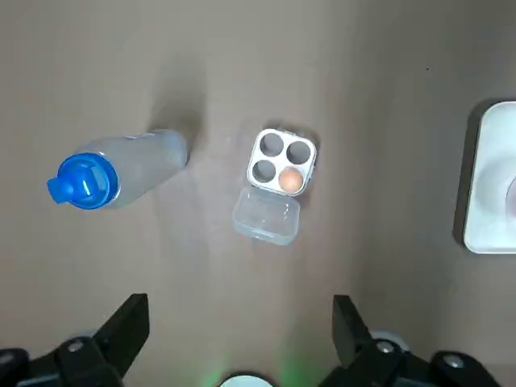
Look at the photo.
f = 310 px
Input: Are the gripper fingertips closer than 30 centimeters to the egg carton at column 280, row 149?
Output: No
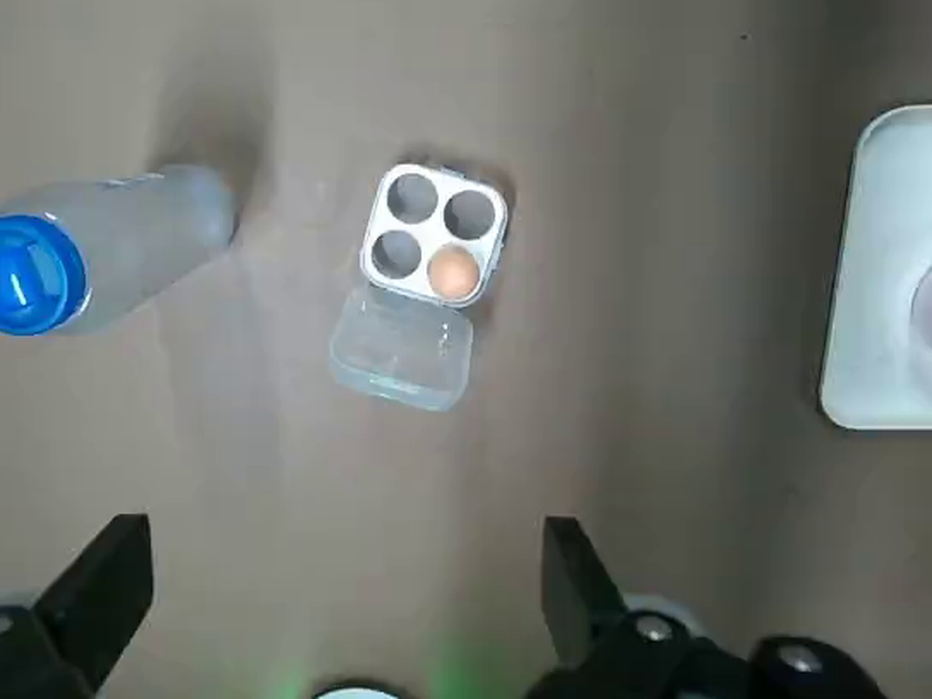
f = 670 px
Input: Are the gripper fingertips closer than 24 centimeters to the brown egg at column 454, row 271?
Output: No
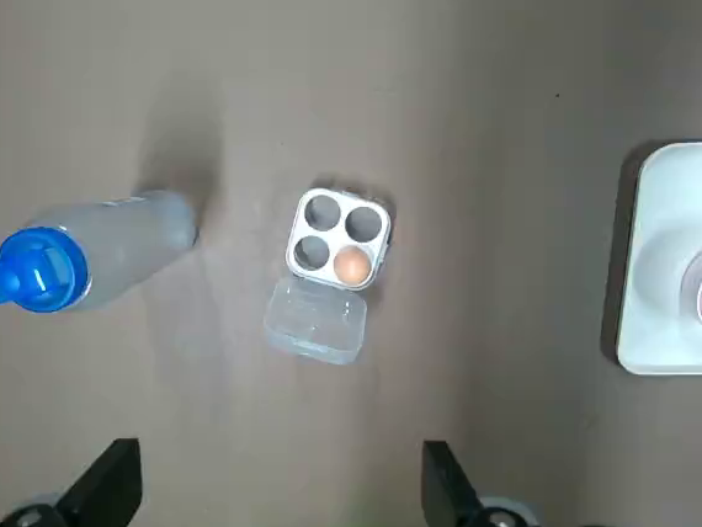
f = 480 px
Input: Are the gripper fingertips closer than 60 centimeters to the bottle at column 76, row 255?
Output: Yes
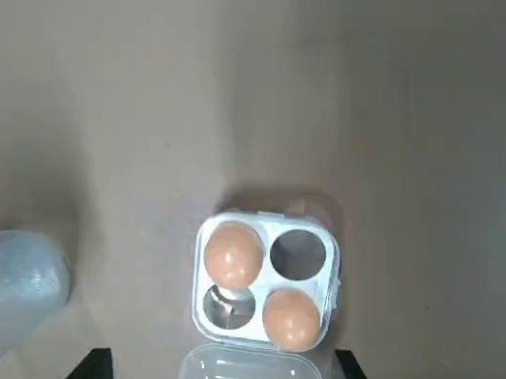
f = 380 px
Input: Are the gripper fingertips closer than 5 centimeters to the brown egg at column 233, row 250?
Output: No
